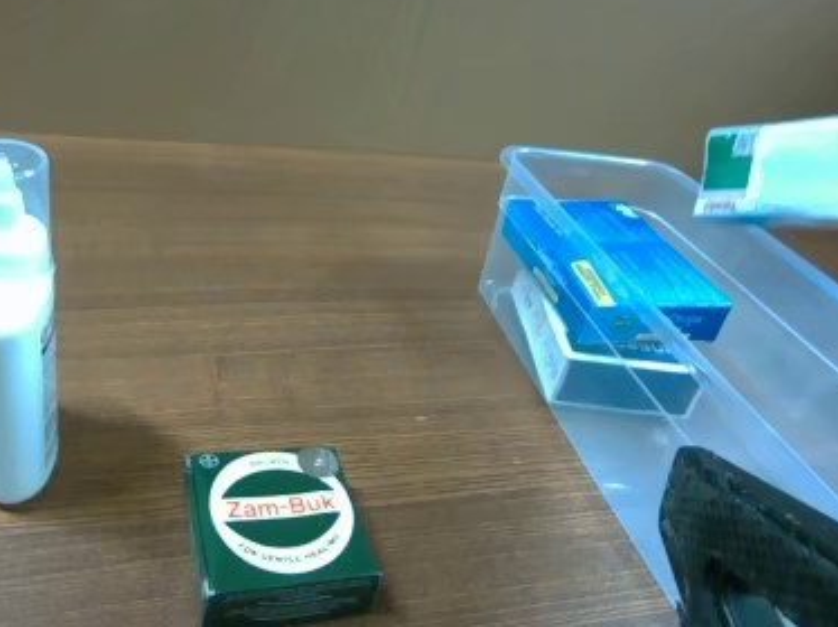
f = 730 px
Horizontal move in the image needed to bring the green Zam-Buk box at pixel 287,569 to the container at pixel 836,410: right.
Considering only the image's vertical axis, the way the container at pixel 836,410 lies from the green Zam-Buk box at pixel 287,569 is up.
